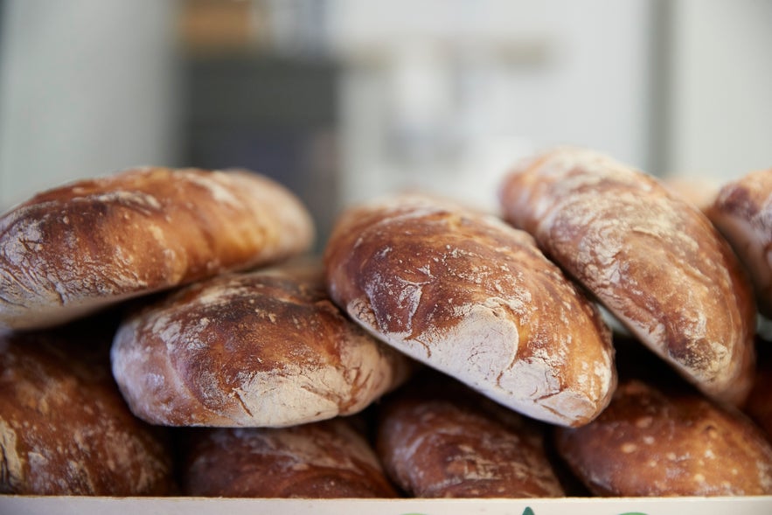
the crusty bread loaf at (251, 353) depth estimate - 45.4 centimeters.
camera range to the surface at (229, 267) - 53.3 centimeters.
viewer distance to the surface at (38, 288) - 45.3 centimeters.
depth of the surface at (60, 212) - 46.7 centimeters.
